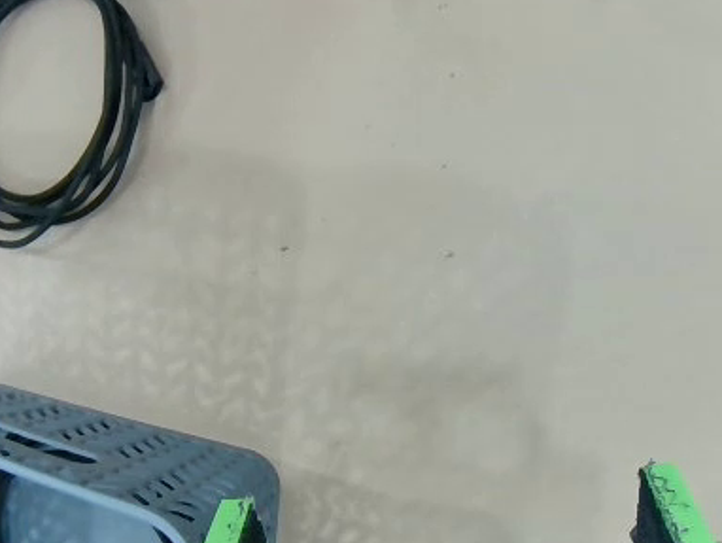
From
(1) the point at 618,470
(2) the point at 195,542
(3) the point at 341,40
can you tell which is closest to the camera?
(2) the point at 195,542

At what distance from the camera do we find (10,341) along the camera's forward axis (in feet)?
1.222

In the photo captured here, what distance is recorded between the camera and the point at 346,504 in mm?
336

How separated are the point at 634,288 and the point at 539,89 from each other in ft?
0.355

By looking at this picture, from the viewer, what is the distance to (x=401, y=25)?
0.333m

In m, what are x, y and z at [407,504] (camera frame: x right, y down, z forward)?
(0.021, 0.117, 0.330)

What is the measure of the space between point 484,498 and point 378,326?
101mm

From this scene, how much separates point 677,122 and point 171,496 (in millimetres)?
286

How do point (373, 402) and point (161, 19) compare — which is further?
point (161, 19)

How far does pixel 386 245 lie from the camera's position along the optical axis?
33.3 cm

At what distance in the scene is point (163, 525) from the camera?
21.7 centimetres

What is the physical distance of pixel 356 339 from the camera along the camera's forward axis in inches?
13.20

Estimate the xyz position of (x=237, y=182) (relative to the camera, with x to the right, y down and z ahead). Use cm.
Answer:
(-6.4, -4.5, 34.7)

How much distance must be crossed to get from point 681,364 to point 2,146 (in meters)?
0.401

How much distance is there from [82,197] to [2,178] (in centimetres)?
7.0

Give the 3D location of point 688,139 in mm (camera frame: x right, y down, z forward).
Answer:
(161, -67, 307)

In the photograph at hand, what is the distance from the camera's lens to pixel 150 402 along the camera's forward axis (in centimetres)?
35.5

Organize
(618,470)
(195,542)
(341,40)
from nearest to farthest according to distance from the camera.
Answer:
(195,542) → (618,470) → (341,40)

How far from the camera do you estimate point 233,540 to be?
0.112 metres

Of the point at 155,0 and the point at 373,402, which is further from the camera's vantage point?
the point at 155,0

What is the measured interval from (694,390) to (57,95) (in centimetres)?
38.5

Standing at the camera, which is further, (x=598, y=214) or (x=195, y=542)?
(x=598, y=214)

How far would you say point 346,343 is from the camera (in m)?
0.336
